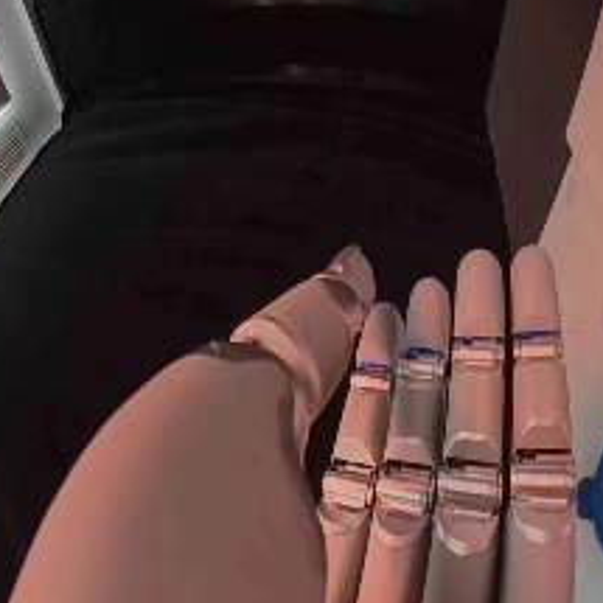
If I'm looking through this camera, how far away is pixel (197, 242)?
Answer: The depth is 0.896 m.
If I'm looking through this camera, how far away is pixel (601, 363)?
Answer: The depth is 0.217 m.
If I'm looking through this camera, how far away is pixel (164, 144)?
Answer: The depth is 1.160 m.
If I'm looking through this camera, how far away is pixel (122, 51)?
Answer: The depth is 1.315 m.
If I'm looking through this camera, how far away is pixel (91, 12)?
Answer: The depth is 1.207 m.
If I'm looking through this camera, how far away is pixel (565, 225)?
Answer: The depth is 0.318 m.
